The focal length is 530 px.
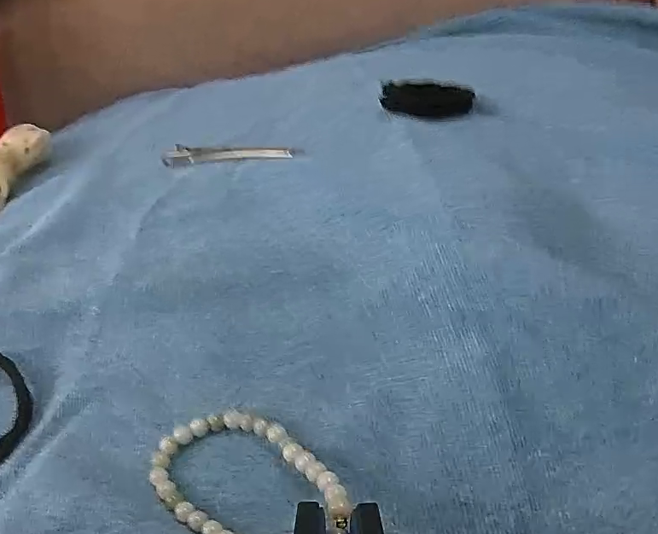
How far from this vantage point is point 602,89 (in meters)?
0.287

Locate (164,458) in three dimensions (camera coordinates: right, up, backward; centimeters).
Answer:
(-5.1, -5.7, -14.6)

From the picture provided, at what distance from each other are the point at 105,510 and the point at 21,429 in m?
0.058

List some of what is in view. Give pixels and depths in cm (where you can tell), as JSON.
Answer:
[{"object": "blue cloth", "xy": [594, 347], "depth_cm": 14.4}, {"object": "hair clip", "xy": [226, 153], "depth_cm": 28.9}, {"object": "bracelet", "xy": [202, 475]}]

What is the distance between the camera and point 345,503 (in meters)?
0.122

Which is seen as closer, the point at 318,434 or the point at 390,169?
the point at 318,434

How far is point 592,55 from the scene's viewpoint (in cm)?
33.5

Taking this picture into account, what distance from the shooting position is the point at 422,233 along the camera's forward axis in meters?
0.199

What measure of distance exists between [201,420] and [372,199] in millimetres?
119

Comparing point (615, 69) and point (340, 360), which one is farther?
point (615, 69)

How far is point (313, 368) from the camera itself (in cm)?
16.3

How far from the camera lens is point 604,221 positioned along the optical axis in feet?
0.619

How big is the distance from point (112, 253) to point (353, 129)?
0.141m

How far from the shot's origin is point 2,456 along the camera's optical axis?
15.8cm

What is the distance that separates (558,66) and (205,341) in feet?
0.982

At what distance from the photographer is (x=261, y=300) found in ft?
0.629

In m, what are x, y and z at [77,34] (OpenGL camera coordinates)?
(-0.241, 0.242, -0.439)

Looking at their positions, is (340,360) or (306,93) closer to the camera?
(340,360)
